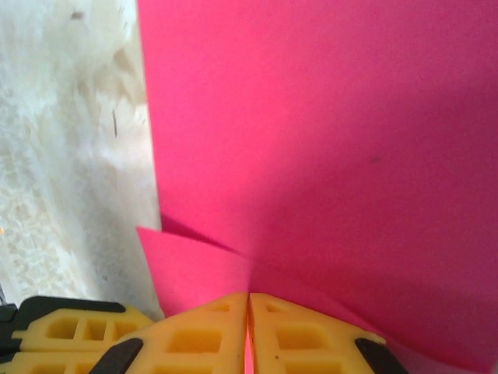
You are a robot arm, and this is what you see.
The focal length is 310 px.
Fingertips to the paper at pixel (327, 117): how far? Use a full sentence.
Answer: The paper at pixel (327, 117) sits 0.061 metres from the gripper's fingertips.
